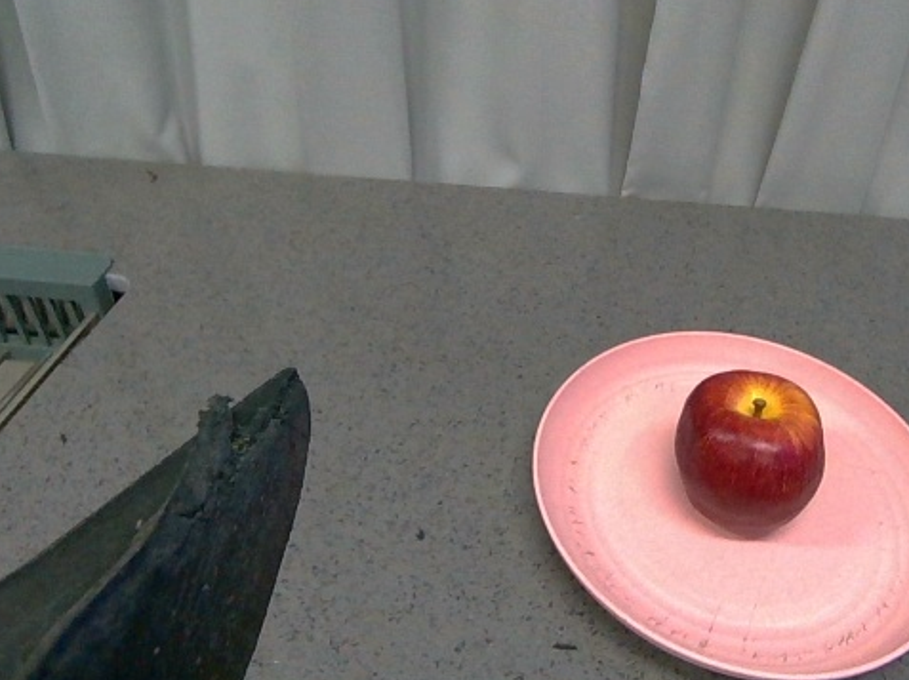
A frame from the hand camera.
(1) I'm about to grab the apple seen at column 749, row 433. How wide is it?
(A) 0.150 metres
(B) 0.074 metres
Solution: B
(2) Between the plate seen at column 822, row 600 and the apple seen at column 749, row 433, what's the distance?
(A) 0.043 metres
(B) 0.093 metres
(C) 0.420 metres
(D) 0.197 metres
Solution: B
